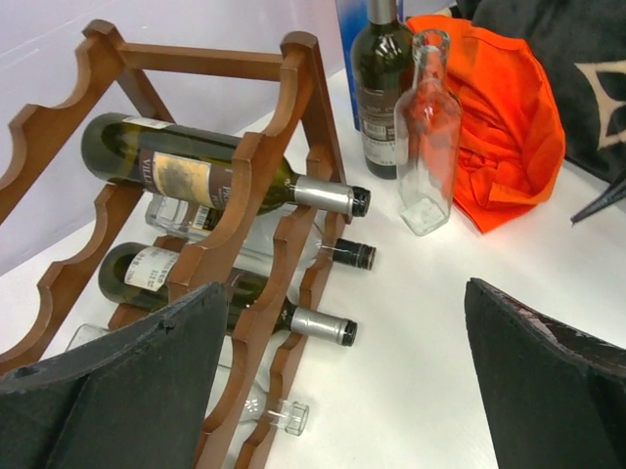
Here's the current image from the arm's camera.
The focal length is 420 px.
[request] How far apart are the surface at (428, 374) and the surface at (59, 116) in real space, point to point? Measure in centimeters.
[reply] 43.1cm
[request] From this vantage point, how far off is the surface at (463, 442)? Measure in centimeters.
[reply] 40.3cm
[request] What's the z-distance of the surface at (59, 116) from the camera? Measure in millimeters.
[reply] 388mm
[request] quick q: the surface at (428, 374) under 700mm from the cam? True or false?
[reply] true
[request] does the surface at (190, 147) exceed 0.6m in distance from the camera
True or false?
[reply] false
